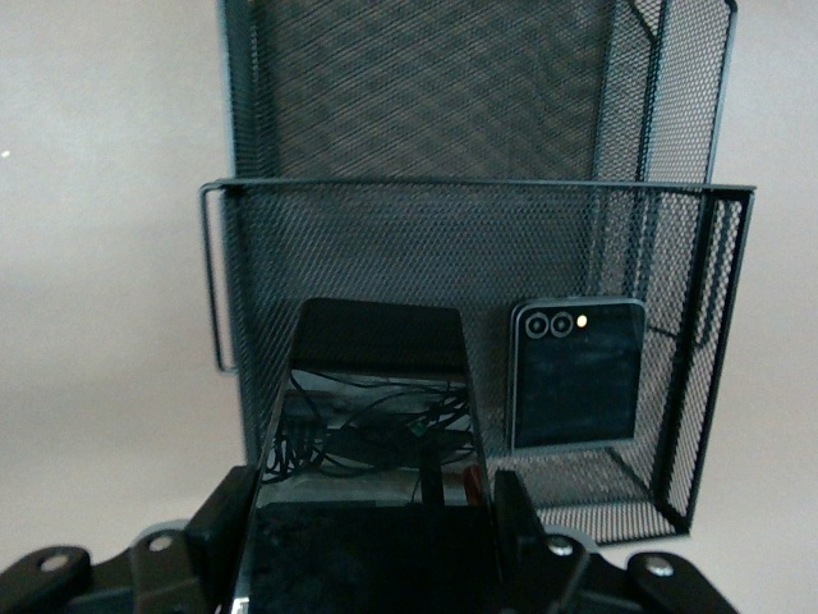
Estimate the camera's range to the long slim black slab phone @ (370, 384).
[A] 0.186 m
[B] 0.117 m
[A]
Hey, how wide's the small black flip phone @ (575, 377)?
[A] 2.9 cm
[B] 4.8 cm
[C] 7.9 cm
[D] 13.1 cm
[C]
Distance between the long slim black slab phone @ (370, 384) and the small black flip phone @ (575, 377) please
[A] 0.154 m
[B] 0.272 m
[A]
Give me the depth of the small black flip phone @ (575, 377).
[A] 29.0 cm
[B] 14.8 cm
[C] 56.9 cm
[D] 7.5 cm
[A]
